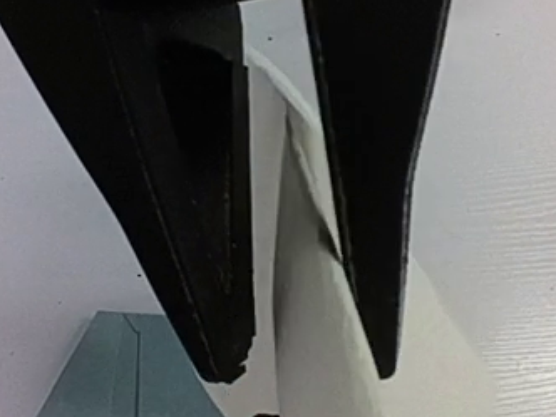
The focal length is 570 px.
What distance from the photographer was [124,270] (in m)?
0.44

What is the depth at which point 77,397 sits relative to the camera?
0.40 meters

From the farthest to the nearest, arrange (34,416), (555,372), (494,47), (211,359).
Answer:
(494,47) → (34,416) → (555,372) → (211,359)

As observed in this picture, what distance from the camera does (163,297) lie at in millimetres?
91

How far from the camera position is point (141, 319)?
41.4 cm

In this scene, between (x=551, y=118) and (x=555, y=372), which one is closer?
(x=555, y=372)

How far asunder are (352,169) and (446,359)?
30.9cm

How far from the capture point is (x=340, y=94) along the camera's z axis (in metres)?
0.07

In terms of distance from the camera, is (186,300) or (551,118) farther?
(551,118)

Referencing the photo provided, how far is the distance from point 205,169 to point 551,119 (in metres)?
0.39

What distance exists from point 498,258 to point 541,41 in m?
0.21

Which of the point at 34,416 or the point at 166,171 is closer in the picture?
the point at 166,171

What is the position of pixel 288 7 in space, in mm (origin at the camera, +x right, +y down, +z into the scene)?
(10, -193, 525)

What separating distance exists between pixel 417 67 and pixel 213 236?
0.05 metres

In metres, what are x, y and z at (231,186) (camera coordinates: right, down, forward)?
(-0.009, -0.004, 0.113)

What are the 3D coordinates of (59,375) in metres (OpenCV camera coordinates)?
(-0.167, 0.131, 0.406)

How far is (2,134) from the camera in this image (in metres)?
0.54

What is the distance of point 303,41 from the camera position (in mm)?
501

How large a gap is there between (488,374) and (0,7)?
35.1 centimetres

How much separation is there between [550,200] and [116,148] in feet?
1.24

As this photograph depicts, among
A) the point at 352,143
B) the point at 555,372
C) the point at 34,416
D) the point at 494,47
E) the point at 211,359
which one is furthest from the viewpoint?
the point at 494,47

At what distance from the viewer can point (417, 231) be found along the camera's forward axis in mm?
399

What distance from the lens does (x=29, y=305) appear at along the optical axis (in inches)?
17.31
